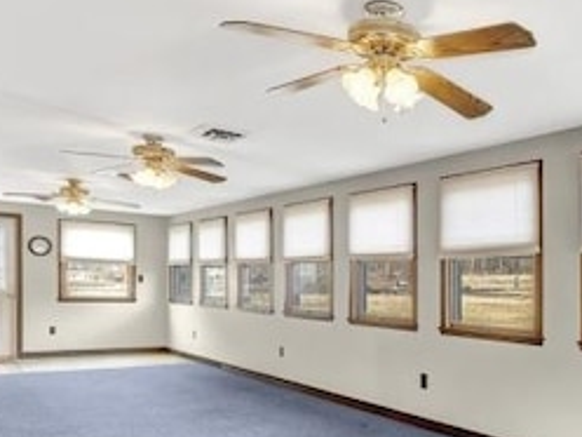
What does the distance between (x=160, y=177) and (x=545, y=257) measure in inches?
119

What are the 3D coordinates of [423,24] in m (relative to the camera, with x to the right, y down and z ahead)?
(0.58, -0.81, 2.91)

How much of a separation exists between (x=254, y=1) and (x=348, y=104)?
1.57 metres

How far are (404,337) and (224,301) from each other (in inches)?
173

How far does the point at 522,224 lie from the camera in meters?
4.80

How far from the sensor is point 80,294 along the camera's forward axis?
1154 cm

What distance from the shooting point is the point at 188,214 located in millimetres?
11115

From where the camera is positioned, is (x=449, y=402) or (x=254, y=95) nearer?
(x=254, y=95)

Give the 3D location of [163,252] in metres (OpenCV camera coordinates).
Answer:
(-1.99, 0.63, 11.98)

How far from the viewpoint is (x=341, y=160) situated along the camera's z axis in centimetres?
619

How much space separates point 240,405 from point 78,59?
13.3 ft

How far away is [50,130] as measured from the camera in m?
5.67

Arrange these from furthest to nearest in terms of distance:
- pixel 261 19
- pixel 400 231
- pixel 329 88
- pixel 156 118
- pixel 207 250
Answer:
pixel 207 250, pixel 400 231, pixel 156 118, pixel 329 88, pixel 261 19

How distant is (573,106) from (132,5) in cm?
246

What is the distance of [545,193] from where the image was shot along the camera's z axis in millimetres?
4623

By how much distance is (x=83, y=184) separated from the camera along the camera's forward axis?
826cm

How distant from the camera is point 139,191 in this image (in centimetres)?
886

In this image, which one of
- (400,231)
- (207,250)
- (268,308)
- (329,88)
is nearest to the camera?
(329,88)

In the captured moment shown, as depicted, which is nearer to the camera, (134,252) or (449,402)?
(449,402)

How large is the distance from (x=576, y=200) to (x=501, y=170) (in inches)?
31.2

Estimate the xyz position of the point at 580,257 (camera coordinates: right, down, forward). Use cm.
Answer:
(196, 25, 426)

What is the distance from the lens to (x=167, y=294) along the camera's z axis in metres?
12.0

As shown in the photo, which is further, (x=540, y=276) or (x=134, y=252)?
(x=134, y=252)
